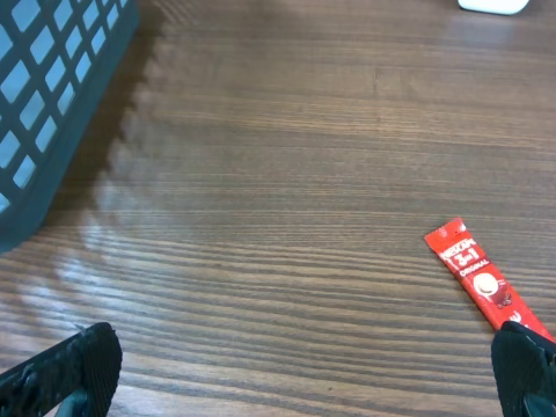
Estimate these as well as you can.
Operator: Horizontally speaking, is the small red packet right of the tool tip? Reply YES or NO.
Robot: YES
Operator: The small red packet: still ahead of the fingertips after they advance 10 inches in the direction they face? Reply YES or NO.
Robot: NO
